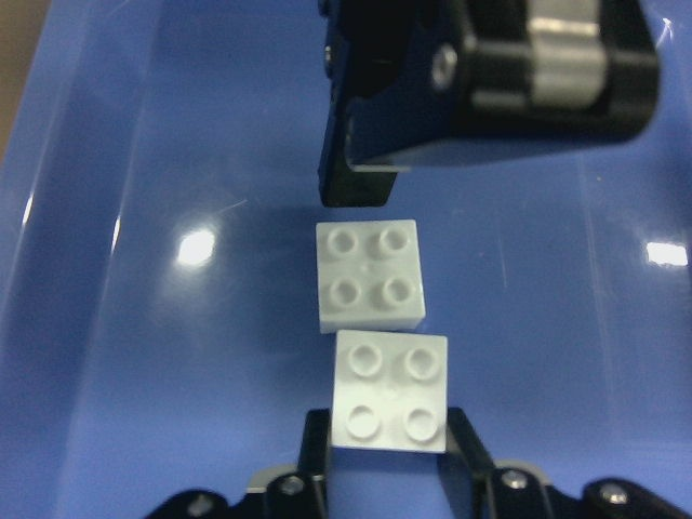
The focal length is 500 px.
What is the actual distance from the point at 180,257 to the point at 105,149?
47 millimetres

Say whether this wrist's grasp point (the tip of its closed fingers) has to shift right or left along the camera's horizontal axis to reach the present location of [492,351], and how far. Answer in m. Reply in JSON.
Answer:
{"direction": "right", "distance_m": 0.036}

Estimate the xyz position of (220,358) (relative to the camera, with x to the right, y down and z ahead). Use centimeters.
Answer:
(-4.2, 3.2, 16.3)

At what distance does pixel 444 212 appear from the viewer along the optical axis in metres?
0.182

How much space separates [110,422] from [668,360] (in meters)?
0.183

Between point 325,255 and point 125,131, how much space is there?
9.4 centimetres

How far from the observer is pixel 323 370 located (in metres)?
0.163

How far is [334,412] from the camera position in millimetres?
139

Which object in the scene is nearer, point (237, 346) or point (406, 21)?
point (406, 21)

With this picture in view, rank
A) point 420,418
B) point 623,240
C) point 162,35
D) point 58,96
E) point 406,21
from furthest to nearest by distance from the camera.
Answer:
point 162,35, point 623,240, point 58,96, point 420,418, point 406,21

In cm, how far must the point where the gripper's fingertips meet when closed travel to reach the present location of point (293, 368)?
3.7

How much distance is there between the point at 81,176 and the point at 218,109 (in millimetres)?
55

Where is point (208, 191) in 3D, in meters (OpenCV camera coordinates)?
(-0.051, -0.024, 0.182)

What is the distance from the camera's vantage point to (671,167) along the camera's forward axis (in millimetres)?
192

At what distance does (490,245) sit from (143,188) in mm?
126

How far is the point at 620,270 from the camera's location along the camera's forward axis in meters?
0.178

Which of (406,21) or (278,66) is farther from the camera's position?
(278,66)

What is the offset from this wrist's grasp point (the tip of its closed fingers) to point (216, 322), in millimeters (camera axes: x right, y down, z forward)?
(-55, -37, 7)

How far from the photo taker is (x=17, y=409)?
0.461 feet

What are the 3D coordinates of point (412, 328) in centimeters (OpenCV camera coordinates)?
(2.1, 2.2, 16.3)

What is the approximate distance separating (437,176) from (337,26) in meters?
0.097

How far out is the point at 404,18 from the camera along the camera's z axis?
0.093 metres

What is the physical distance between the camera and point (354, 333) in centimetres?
14.5

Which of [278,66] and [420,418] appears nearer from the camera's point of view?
[420,418]

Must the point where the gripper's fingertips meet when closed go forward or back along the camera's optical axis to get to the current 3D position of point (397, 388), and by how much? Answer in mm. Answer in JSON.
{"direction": "back", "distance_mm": 19}

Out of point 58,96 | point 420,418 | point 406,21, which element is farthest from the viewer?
point 58,96

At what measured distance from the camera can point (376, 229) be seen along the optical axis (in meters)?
0.157
